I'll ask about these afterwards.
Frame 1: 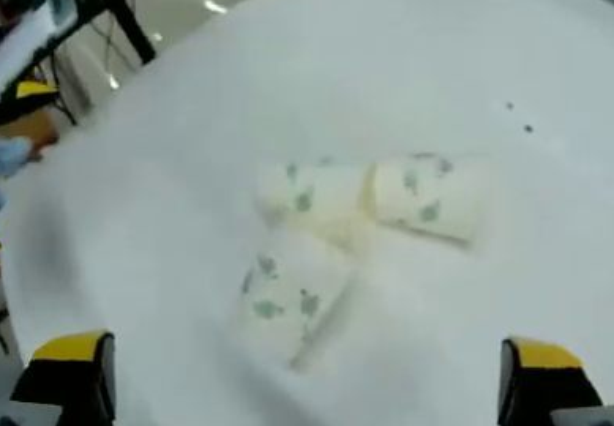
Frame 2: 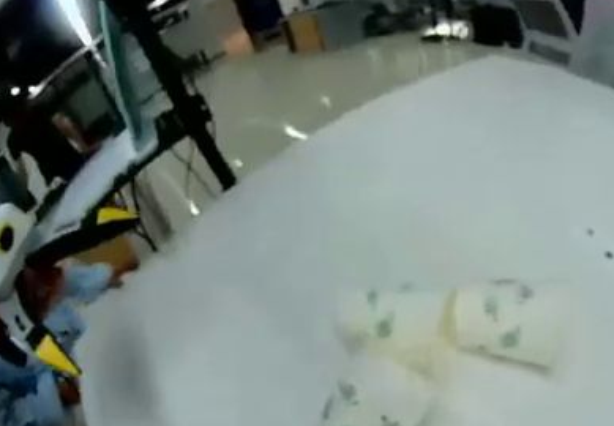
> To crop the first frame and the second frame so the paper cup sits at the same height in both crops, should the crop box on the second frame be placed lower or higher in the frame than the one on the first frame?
lower
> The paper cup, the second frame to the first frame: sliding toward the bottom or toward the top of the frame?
toward the top
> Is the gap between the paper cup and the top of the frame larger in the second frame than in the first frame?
yes
